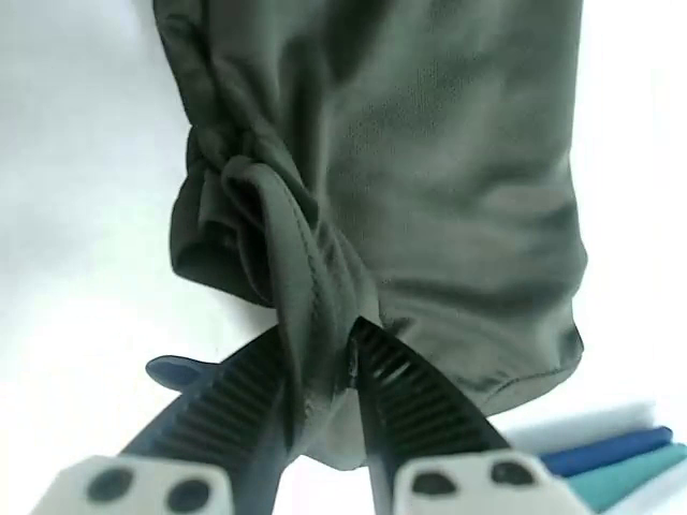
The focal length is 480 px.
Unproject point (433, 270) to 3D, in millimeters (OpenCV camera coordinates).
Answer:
(32, 5, 194)

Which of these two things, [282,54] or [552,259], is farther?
[552,259]

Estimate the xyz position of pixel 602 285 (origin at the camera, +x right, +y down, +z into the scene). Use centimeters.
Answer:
(12.1, 1.4, 23.7)

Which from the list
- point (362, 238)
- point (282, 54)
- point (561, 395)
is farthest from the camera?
point (561, 395)

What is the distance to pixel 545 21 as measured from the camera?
0.175m

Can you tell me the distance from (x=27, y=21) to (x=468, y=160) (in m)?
0.147

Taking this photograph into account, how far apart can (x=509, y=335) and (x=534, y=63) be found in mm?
111

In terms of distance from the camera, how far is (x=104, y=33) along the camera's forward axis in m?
0.141

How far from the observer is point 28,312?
159mm

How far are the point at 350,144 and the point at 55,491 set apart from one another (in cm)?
13.0

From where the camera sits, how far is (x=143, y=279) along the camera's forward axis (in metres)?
0.167

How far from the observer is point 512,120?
184mm

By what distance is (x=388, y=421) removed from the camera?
9.0 cm

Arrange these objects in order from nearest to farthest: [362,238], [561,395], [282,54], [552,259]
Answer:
[282,54] → [362,238] → [552,259] → [561,395]

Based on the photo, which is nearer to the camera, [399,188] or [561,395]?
[399,188]

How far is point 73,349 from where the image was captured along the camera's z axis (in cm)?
16.7

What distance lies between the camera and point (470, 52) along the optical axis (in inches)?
6.72

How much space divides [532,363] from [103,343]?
17.8cm

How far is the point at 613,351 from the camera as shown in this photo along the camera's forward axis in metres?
0.253

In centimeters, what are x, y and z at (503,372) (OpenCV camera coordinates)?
(6.7, 5.2, 21.9)

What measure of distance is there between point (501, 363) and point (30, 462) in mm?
190

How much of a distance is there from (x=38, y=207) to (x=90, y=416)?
7.8 centimetres

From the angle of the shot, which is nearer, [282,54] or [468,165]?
[282,54]
